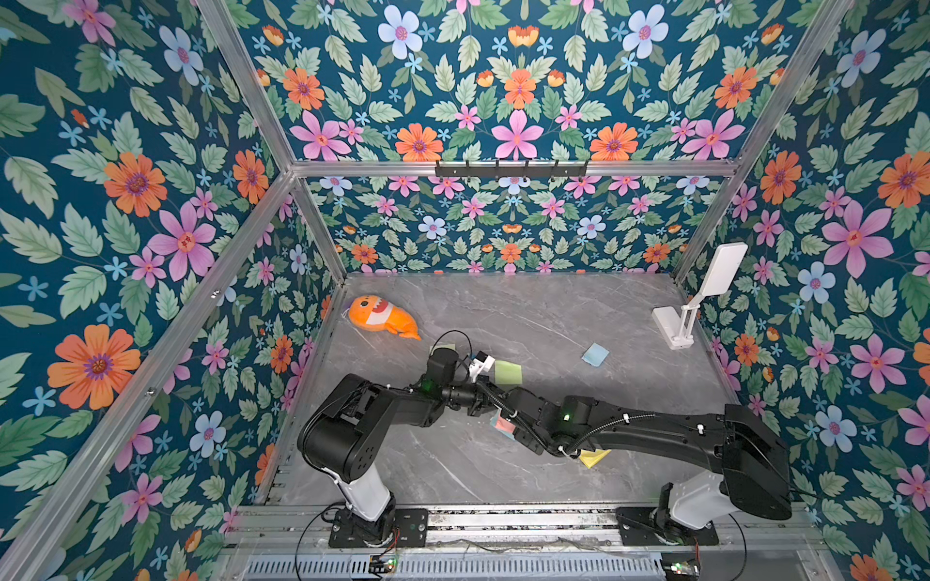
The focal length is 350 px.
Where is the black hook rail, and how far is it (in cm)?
(468, 171), 94.0 cm
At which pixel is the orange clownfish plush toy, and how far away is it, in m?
(374, 313), 1.017 m
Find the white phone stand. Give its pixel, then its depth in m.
(682, 336), 1.028 m
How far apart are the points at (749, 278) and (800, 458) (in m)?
0.44
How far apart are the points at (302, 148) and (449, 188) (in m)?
0.39
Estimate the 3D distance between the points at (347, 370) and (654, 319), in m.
0.93
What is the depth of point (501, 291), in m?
1.18
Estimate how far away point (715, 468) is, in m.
0.45
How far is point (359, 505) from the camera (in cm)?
58.7
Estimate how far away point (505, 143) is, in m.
0.91
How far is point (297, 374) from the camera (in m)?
1.02
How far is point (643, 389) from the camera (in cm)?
96.2
